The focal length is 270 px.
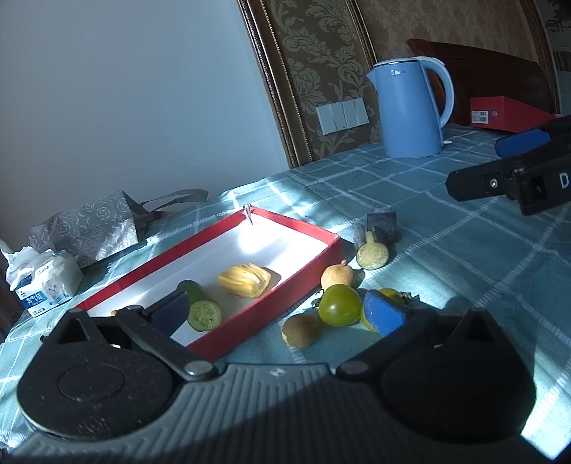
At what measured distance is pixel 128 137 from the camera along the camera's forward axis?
69.3 cm

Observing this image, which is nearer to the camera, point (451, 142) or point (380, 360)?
point (380, 360)

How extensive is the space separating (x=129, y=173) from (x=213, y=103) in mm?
339

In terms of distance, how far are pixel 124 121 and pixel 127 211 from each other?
0.38 metres

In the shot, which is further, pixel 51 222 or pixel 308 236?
pixel 51 222

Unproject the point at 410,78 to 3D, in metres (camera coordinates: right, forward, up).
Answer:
(0.295, 0.465, 0.325)

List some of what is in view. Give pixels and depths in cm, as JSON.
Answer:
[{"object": "green tomato", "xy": [339, 305], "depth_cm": 19.2}, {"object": "eggplant chunk", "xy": [373, 246], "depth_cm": 24.3}, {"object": "jackfruit pod", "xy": [244, 280], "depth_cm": 25.8}]

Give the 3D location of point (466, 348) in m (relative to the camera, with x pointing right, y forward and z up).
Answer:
(0.054, 0.056, -0.035)

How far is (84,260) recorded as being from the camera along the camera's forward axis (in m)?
0.46

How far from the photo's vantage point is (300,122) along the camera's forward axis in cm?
73.5

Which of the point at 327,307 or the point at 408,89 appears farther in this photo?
the point at 408,89

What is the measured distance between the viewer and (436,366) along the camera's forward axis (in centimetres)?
5.3

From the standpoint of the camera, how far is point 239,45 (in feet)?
2.21

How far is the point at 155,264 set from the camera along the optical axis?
338 millimetres

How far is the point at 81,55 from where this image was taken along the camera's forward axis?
0.54m

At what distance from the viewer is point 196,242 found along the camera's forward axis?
1.218 feet

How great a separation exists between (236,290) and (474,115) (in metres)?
0.84

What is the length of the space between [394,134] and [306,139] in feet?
0.95
